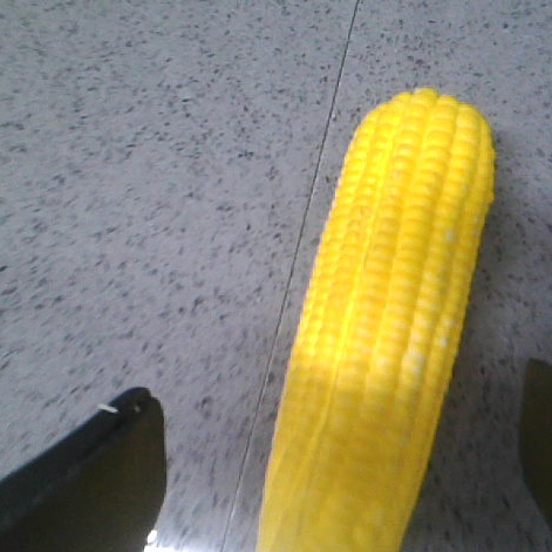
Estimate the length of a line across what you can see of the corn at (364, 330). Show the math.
Physical span ≈ 4.6 cm
Endpoints: (303, 315), (455, 353)
Apparent span = √((455 - 303)² + (353 - 315)²) = 157 px
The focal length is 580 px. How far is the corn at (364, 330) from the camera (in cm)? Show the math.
Distance from the camera = focal length · physical span / apparent span = 580 · 4.6 / 157 = 17.0 cm
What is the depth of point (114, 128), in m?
0.233
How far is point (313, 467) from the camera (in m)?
0.155
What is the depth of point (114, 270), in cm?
21.7
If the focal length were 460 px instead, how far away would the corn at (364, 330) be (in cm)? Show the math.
Distance from the camera = focal length · physical span / apparent span = 460 · 4.6 / 157 = 13.5 cm
